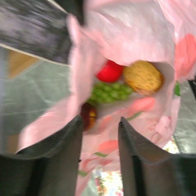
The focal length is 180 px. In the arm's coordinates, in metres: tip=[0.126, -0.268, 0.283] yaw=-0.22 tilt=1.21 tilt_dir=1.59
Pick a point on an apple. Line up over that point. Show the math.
Apple: at (110, 71)
Where the gripper would land: (173, 134)
Offset right in the image ≈ -0.125 m
Offset up in the image ≈ 0.150 m
Image right, in the arm's axes = (cos(yaw), sin(yaw)) = (cos(-0.22), sin(-0.22)) = (0.976, -0.218)
Image up, in the arm's axes = (-sin(yaw), cos(yaw)) = (0.218, 0.976)
Move = offset right * image right + offset up * image up = -0.125 * (0.976, -0.218) + 0.150 * (0.218, 0.976) = (-0.089, 0.174) m
Goal = tip + move = (0.126, -0.268) + (-0.089, 0.174) = (0.037, -0.094) m
Distance to move = sqrt((-0.089)^2 + 0.174^2) = 0.195 m
Lined up before moving (within 0.02 m)? 0.195 >= 0.02, so no
